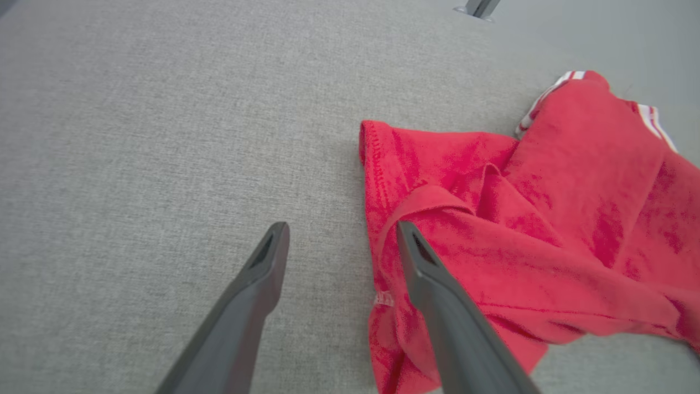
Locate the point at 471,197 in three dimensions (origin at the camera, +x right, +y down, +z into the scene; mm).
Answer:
(64, 0, 145)

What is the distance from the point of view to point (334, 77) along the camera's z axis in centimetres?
20.4

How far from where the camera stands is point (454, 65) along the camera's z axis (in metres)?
0.25

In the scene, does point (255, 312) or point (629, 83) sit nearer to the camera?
point (255, 312)

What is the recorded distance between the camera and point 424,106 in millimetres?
211

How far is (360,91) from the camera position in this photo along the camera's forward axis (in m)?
0.20

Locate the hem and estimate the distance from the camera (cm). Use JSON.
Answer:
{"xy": [377, 182], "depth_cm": 14.4}

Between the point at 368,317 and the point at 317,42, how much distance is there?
20.7 cm

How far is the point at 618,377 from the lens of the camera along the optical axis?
0.16 meters

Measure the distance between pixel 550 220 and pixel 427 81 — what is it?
14.0 cm

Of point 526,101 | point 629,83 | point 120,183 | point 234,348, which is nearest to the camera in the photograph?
point 234,348

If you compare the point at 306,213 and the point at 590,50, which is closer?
the point at 306,213

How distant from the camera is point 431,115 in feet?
0.68

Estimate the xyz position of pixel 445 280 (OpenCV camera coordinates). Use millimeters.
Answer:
(26, 23, 75)

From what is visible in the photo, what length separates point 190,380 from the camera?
5.3 centimetres

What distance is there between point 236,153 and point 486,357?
153mm

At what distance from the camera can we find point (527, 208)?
0.14 m

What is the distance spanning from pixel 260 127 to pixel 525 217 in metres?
0.16
